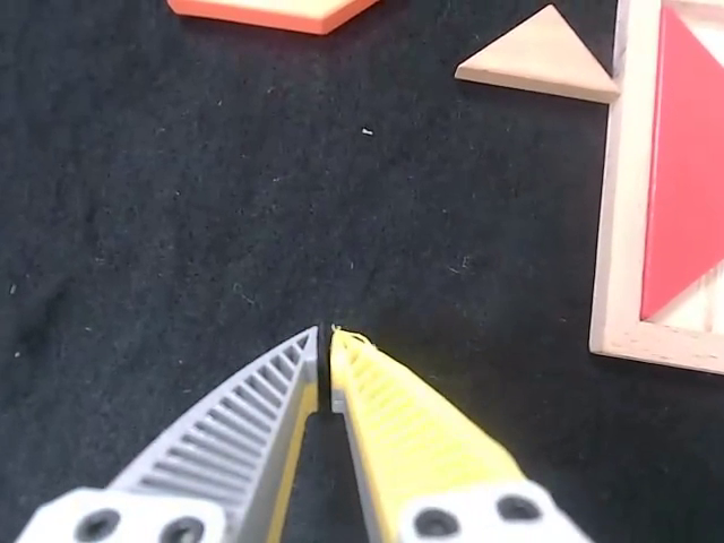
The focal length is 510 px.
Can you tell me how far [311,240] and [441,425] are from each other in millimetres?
75

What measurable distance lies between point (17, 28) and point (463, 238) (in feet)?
0.52

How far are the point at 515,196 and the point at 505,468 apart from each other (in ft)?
0.30

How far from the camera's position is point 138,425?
0.15 m

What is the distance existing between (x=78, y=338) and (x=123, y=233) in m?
0.03

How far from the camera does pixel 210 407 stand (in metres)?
0.10

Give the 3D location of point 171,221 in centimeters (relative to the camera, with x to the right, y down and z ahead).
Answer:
(-5.4, -1.3, 15.7)

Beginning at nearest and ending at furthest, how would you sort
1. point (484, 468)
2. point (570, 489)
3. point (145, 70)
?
1. point (484, 468)
2. point (570, 489)
3. point (145, 70)

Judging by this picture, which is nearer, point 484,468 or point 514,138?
point 484,468

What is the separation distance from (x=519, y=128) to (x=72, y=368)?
0.15 meters

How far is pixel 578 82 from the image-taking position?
0.16 m

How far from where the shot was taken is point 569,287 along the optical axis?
15.0 cm

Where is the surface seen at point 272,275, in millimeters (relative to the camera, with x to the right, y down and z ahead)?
(-23, 3, 153)

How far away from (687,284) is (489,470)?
0.326ft

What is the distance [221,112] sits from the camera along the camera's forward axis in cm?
16.2

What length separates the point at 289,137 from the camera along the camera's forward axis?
160 mm

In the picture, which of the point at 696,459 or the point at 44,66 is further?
the point at 44,66

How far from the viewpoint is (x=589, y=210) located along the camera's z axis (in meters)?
0.15

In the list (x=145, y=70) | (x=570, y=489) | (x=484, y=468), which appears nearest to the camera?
(x=484, y=468)

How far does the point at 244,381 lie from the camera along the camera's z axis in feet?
0.36

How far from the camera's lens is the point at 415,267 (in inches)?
6.00

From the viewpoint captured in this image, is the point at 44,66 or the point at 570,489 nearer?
the point at 570,489

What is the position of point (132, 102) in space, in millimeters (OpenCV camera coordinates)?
(-68, -51, 163)
